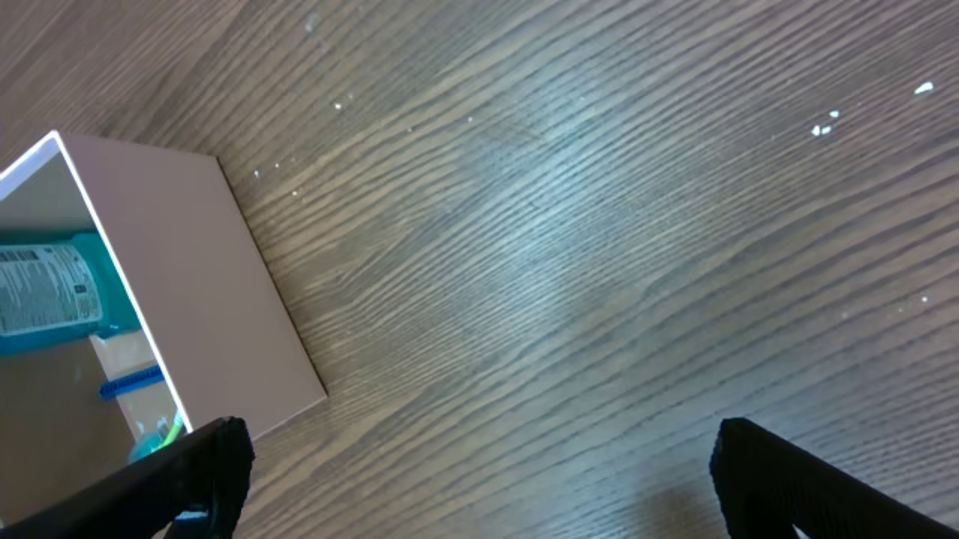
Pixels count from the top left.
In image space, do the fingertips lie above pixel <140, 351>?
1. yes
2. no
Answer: 2
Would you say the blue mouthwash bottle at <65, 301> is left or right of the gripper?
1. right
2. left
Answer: 2
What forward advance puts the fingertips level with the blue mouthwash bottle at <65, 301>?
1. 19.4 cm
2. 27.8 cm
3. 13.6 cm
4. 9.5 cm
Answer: 1
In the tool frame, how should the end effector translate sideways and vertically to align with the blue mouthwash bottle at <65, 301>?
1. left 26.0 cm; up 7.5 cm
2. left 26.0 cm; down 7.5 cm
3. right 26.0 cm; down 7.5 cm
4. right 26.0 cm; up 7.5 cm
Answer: 2
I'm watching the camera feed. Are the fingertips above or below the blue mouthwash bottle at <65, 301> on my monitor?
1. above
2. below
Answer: 2
